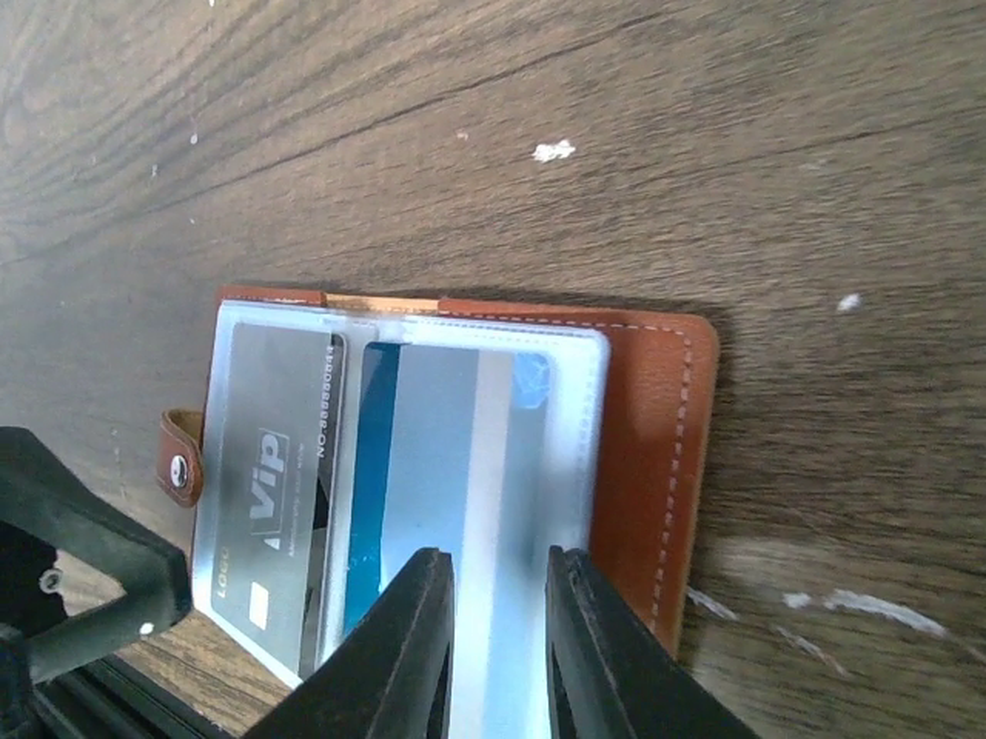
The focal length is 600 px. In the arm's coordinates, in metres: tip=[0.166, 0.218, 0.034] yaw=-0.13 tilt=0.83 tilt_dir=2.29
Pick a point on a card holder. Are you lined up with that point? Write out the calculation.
Card holder: at (663, 353)
Going straight down, the gripper lands at: (542, 571)
Gap right in the image ≈ 0.019 m
Gap up in the image ≈ 0.038 m
Image right, in the arm's axes = (cos(yaw), sin(yaw)) = (cos(-0.13), sin(-0.13)) = (0.992, -0.130)
Image up, in the arm's axes = (-sin(yaw), cos(yaw)) = (0.130, 0.992)
Move = gap right × image right + gap up × image up = 0.019 × (0.992, -0.130) + 0.038 × (0.130, 0.992) = (0.024, 0.035) m
Goal = tip + move = (0.166, 0.218) + (0.024, 0.035) = (0.190, 0.253) m
Distance to move = √(0.024² + 0.035²) = 0.042 m
Lined up (within 0.02 m)? 0.042 ≥ 0.02, so no
